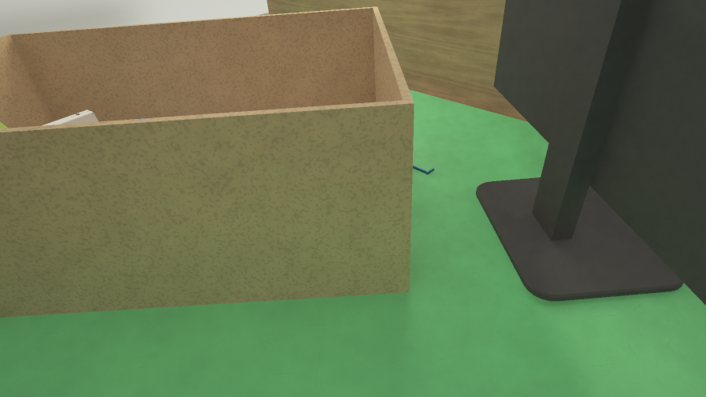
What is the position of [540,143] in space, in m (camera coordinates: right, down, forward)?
(0.322, -0.094, 0.695)

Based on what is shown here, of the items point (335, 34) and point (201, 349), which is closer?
point (201, 349)

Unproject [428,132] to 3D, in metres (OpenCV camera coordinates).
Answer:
(0.141, -0.123, 0.755)

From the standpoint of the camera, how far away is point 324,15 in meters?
0.64

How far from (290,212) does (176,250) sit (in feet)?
0.41

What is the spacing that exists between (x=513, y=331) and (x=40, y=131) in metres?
0.46

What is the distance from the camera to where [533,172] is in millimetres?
624

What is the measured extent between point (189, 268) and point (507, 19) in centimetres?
56.9

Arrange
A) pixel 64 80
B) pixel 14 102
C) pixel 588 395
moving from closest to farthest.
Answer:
pixel 588 395 → pixel 14 102 → pixel 64 80

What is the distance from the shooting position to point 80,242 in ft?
1.29

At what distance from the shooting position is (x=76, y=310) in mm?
451

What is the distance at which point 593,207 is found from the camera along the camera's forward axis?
0.53 metres

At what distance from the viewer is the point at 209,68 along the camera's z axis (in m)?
0.69

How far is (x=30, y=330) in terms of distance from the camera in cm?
43.7

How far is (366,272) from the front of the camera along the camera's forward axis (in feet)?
1.40

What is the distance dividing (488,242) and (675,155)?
22.0 centimetres

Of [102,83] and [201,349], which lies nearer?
[201,349]
